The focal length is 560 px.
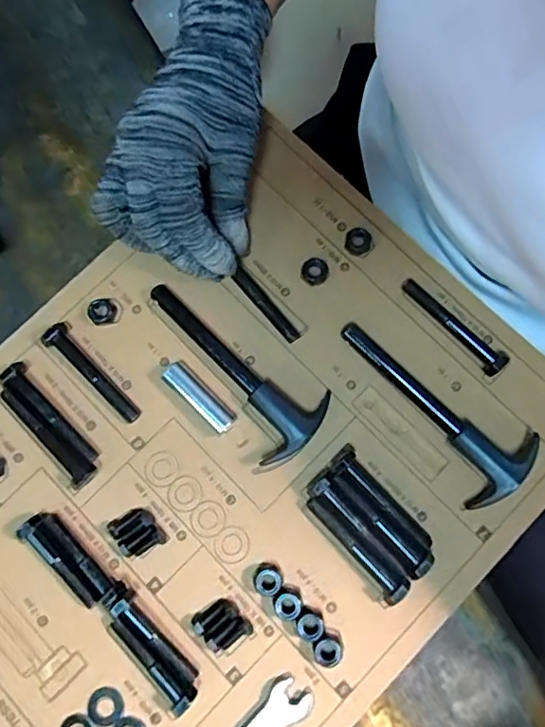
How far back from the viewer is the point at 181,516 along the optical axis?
0.342 m

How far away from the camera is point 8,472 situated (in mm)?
344

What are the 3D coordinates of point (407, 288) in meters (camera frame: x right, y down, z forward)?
(0.084, -0.048, 0.352)

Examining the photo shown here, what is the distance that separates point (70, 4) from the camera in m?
0.374

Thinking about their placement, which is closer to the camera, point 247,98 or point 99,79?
point 247,98

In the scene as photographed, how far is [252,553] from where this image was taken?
0.339 metres

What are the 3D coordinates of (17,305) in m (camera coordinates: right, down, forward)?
(-0.163, -0.038, 0.357)

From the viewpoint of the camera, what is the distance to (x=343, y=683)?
1.085 ft

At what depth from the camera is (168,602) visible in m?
0.337

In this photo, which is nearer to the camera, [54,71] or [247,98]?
[247,98]

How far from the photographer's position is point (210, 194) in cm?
32.4

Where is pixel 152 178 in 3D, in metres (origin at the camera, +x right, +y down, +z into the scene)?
(-0.065, -0.101, 0.298)

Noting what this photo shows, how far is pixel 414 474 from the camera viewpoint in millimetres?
344

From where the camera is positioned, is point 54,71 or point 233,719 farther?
point 54,71

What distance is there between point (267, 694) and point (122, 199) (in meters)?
0.291

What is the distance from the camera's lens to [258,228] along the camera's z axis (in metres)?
0.356

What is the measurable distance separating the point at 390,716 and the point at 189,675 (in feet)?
0.378

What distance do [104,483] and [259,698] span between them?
0.484ft

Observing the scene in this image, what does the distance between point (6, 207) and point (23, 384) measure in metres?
0.121

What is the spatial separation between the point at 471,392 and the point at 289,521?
0.135 metres

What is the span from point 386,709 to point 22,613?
0.214m
